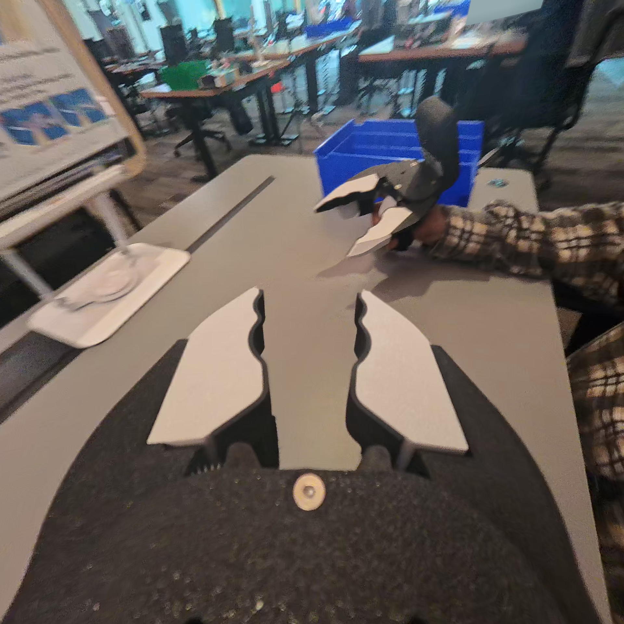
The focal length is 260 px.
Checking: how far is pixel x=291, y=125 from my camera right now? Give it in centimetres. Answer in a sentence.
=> Pixel x=291, y=125 lies at roughly 350.7 cm from the camera.
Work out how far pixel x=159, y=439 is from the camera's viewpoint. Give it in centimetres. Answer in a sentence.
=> Pixel x=159, y=439 sits 6.1 cm from the camera.
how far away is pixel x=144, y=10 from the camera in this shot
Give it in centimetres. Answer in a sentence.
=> Relative to the camera, pixel x=144, y=10 sits at a depth of 461.1 cm.
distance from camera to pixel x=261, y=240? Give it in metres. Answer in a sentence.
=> Seen from the camera, pixel x=261, y=240 lies at a depth of 0.510 m.
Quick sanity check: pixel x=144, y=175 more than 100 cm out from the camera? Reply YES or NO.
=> YES
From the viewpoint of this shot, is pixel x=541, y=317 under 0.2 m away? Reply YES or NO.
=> NO
